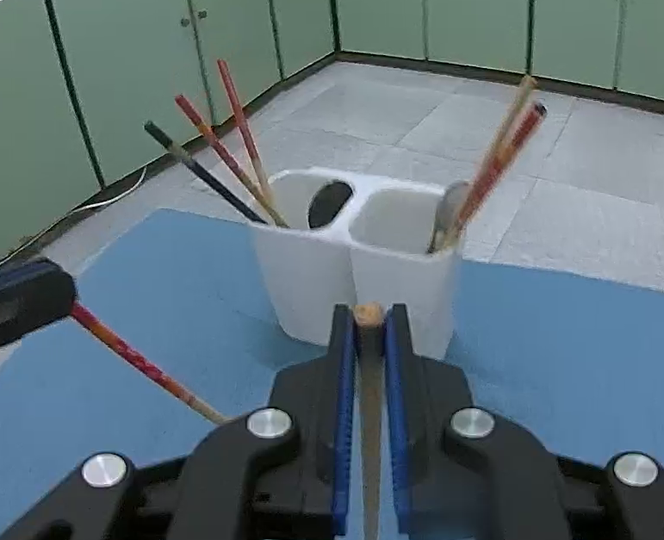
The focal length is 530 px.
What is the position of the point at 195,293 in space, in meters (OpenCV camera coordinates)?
(-0.129, 0.024, 0.492)

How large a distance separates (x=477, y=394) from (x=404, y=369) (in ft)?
0.968

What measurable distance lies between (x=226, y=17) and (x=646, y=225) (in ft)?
5.038

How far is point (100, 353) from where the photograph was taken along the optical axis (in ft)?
1.447

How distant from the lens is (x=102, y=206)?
1602mm

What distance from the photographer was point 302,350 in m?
0.426

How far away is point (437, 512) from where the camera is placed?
68 millimetres

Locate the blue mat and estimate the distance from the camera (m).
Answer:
(193, 319), 0.466 m

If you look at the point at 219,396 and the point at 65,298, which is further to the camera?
the point at 219,396

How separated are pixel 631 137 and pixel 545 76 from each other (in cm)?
48.2

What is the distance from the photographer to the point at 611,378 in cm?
36.0

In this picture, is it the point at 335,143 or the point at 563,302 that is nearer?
the point at 563,302

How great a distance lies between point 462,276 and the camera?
0.465 meters

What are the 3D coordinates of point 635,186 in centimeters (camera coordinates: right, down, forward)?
(89.6, -22.4, 136.7)

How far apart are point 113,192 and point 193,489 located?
5.685 feet

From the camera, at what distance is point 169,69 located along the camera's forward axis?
62.46 inches

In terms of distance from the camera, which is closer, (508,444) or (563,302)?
(508,444)

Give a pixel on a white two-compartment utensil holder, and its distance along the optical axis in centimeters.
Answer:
(366,283), 35.1 centimeters

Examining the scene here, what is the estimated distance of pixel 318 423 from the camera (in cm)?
8.5

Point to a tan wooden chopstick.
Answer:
(369, 439)
